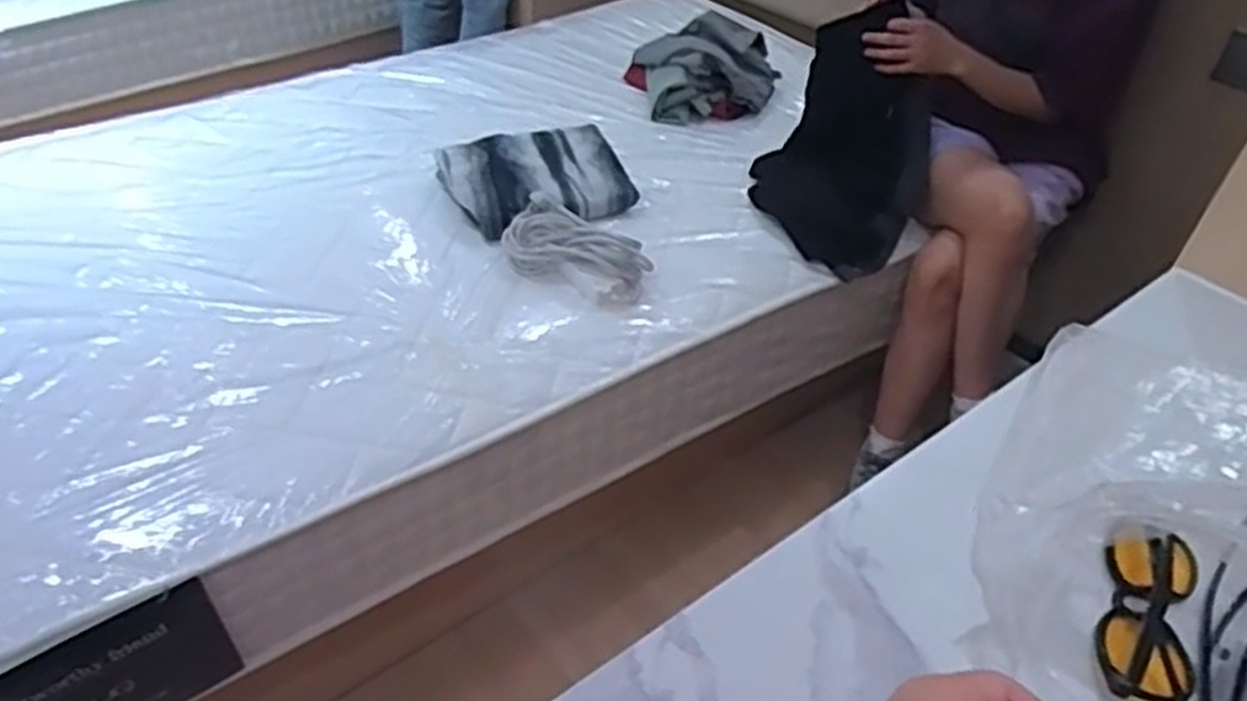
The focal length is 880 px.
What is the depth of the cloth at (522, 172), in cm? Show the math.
Edges: (449, 196), (621, 162)
Physical size: about 31.3 cm
Size in pixels = sqrt((621 - 449)^2 + (196 - 162)^2) = 175 px
Distance from the camera = focal length * physical size / size in pixels = 880 * 31.3 / 175 = 157.4 cm
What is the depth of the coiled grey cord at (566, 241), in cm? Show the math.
Edges: (510, 222), (641, 290)
Physical size: about 23.4 cm
Size in pixels = sqrt((641 - 510)^2 + (290 - 222)^2) = 148 px
Distance from the camera = focal length * physical size / size in pixels = 880 * 23.4 / 148 = 139.1 cm
